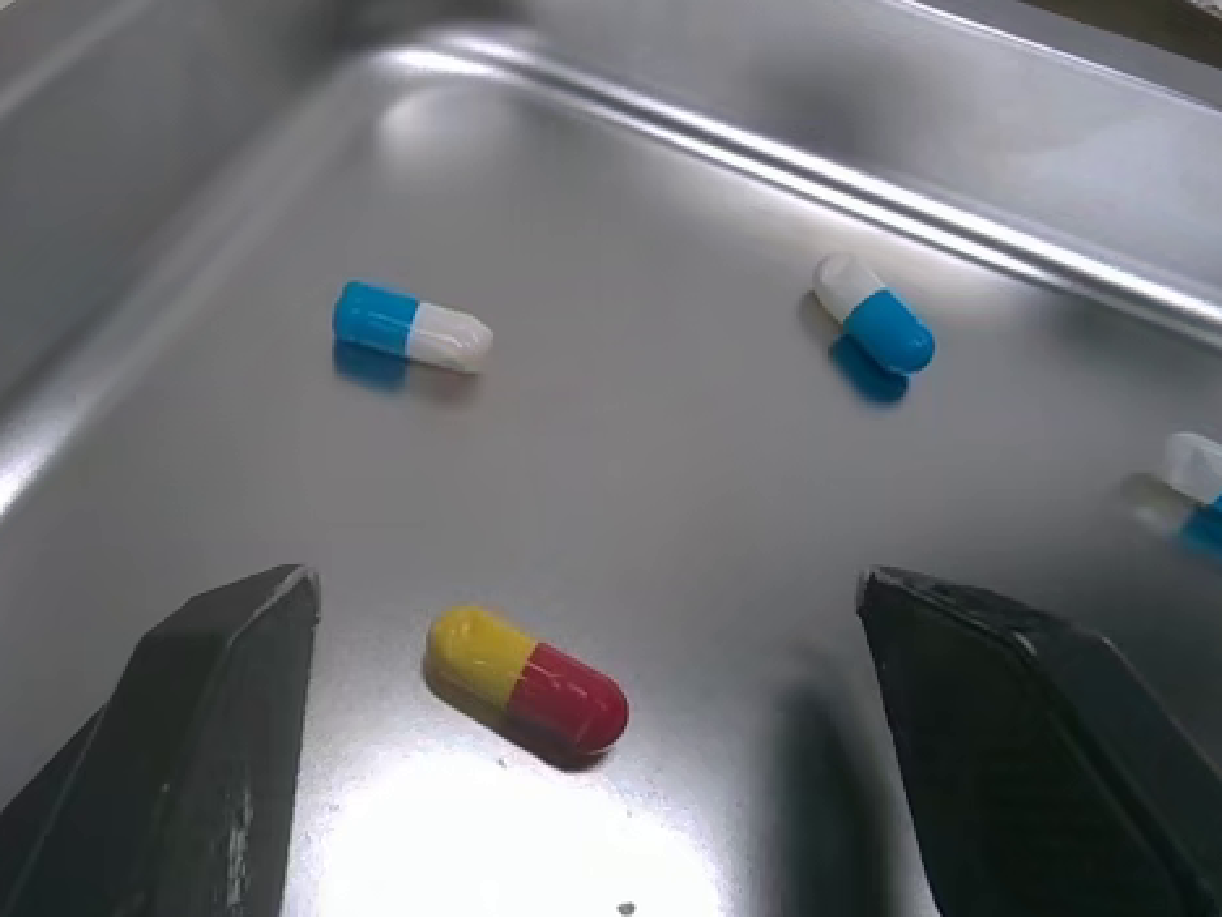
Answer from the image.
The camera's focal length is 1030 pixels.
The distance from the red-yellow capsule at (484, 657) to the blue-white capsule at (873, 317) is 0.072 m.
